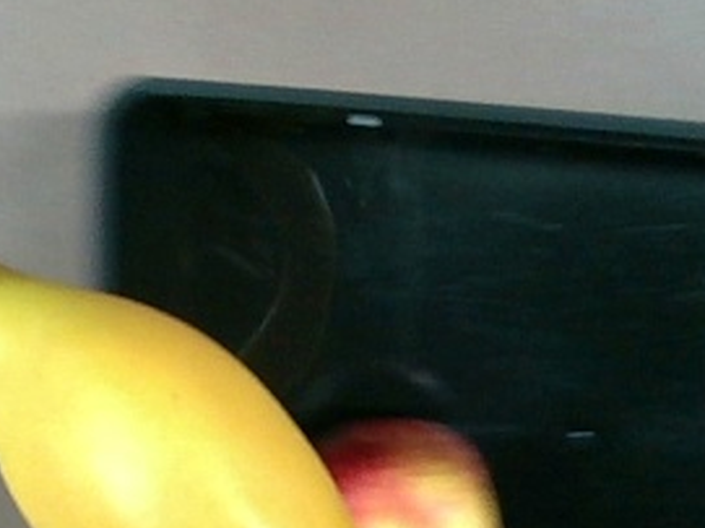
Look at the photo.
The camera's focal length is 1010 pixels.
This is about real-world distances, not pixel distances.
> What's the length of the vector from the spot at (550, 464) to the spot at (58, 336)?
Around 272 mm.
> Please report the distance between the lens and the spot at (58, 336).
The spot at (58, 336) sits about 133 mm away.
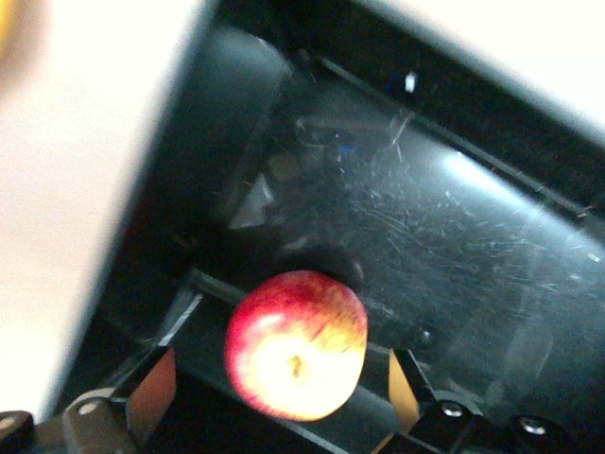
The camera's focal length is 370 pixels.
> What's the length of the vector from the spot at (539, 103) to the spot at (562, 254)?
Around 136 mm.
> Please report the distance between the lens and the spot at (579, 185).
The spot at (579, 185) sits about 167 mm away.
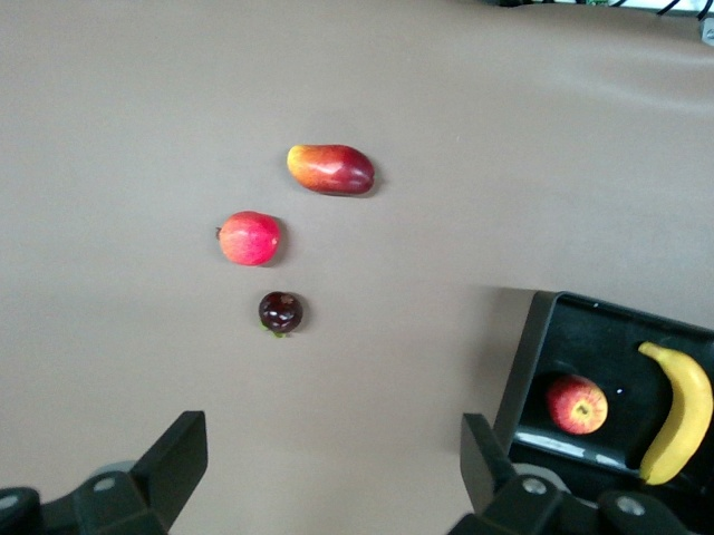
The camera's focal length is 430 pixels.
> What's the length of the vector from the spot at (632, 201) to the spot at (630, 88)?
Around 149 mm.
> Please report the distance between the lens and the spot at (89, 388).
The spot at (89, 388) sits about 685 mm away.
